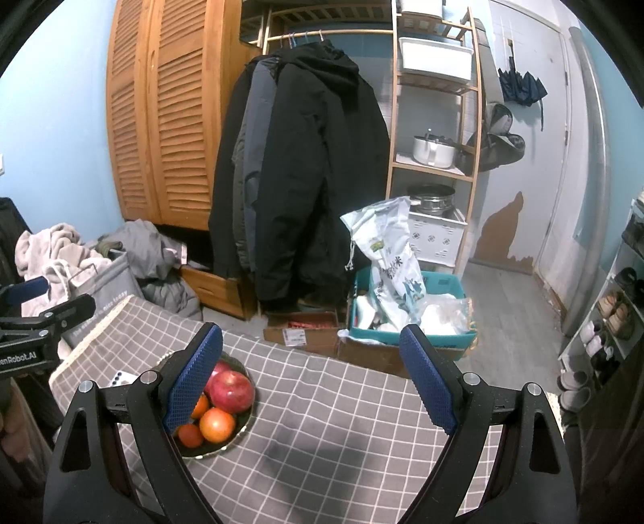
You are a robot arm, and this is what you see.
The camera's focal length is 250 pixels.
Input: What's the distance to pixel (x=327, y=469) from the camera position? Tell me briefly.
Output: Pixel (x=327, y=469) lies at roughly 0.287 metres from the camera.
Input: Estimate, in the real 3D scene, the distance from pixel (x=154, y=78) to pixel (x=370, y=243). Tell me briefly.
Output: The Euclidean distance from pixel (x=154, y=78) to pixel (x=370, y=243) measures 0.963 metres.
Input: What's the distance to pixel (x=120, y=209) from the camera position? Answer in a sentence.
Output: From the viewpoint of this photo, pixel (x=120, y=209) is 1.012 metres away.
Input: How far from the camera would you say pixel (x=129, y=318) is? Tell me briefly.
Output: The picture puts pixel (x=129, y=318) at a depth of 0.536 metres.
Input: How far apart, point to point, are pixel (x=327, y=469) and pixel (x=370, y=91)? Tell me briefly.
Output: The distance separating pixel (x=327, y=469) and pixel (x=370, y=91) is roughly 1.100 metres.
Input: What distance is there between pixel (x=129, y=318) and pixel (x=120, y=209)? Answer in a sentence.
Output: The vector from pixel (x=129, y=318) to pixel (x=120, y=209) has a length of 0.822 metres.
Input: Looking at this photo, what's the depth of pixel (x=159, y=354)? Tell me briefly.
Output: The picture puts pixel (x=159, y=354) at a depth of 0.474 metres.
